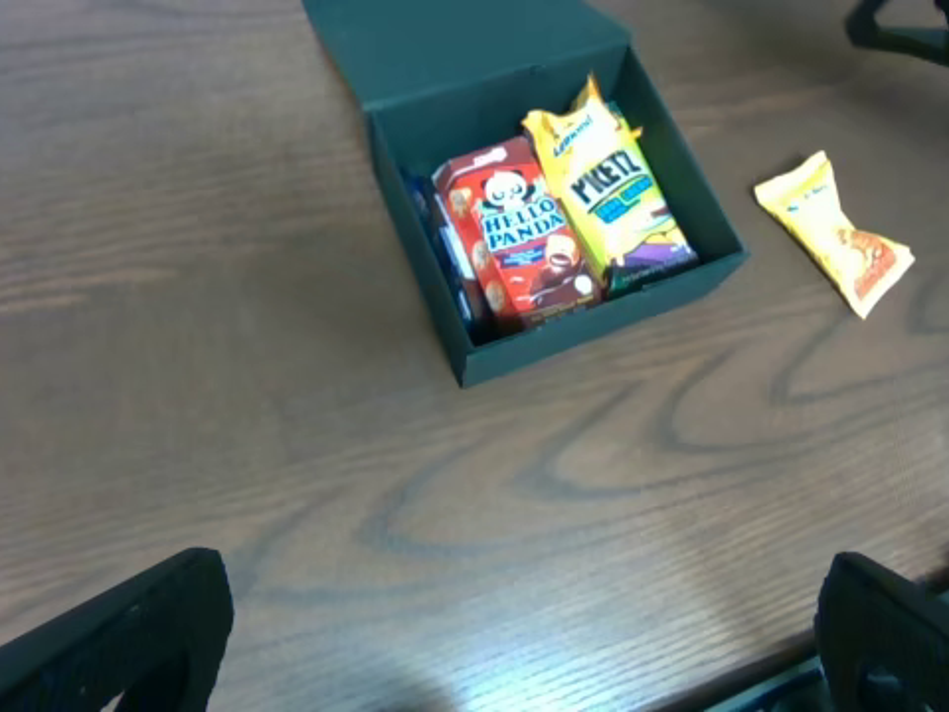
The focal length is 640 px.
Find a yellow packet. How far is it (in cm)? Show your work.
Pixel: (862, 260)
Edges: (787, 172), (889, 288)
Size in the image = √((889 - 787)² + (288 - 172)²) = 154 px
Physical size ≈ 12.1 cm
Depth = focal length · physical size / size in the image = 640 · 12.1 / 154 = 50.3 cm
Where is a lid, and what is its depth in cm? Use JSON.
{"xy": [410, 48], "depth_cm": 45.1}
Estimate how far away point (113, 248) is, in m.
0.450
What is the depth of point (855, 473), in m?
0.466
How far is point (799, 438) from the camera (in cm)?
46.9
